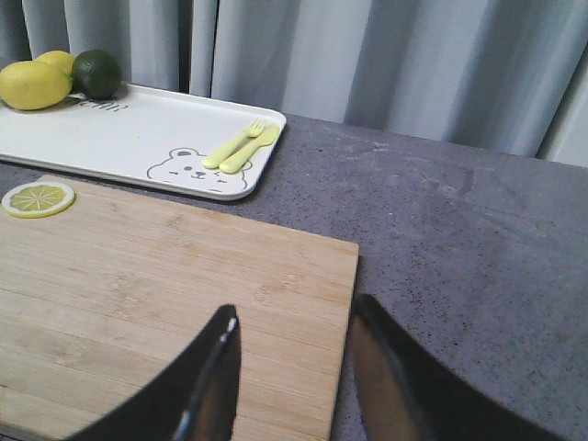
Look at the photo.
The along-axis distance from the fingertips to the cutting board at (113, 280) works out to 21.0 cm.
The cutting board at (113, 280) is positioned to the gripper's left.
